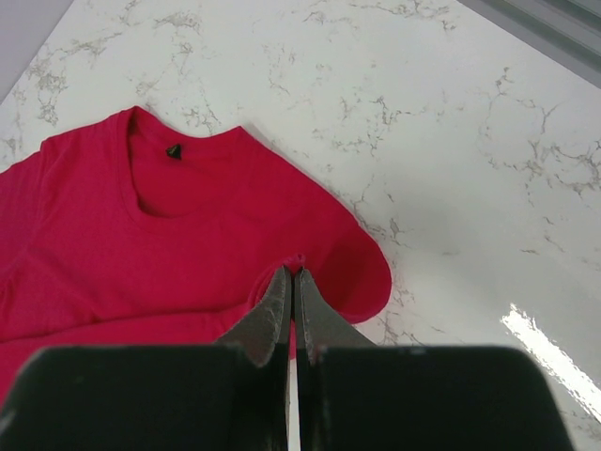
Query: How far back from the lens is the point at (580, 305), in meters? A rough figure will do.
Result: Approximately 0.20 m.
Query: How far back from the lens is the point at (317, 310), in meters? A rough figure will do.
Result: Approximately 0.10 m.
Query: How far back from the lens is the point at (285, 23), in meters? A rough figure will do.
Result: Approximately 0.33 m.
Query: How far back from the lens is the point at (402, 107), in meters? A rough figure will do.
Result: Approximately 0.27 m.
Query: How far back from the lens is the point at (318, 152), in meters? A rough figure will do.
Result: Approximately 0.29 m.
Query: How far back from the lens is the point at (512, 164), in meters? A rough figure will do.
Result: Approximately 0.23 m.
